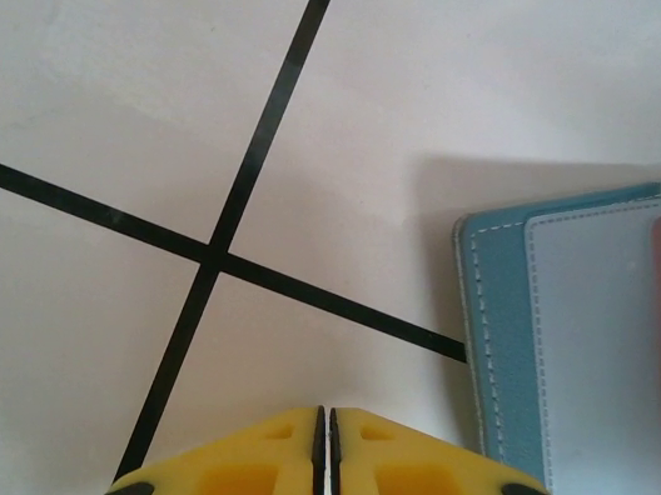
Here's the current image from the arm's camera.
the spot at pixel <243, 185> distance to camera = 0.097 m
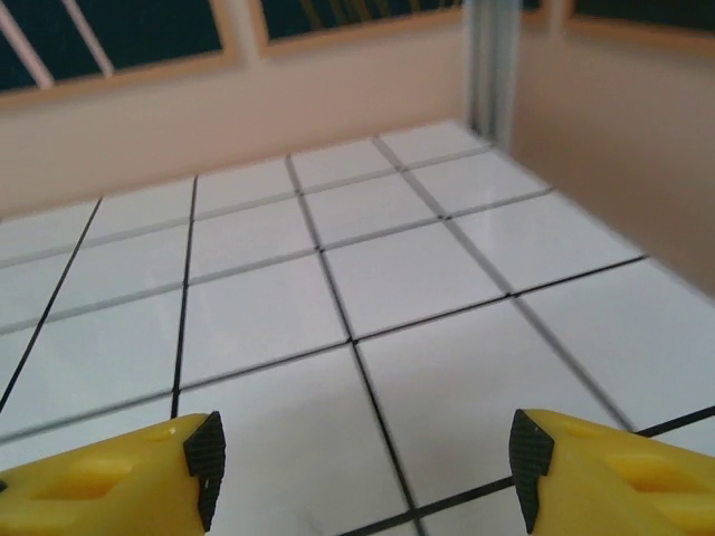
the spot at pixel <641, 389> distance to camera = 0.205 m
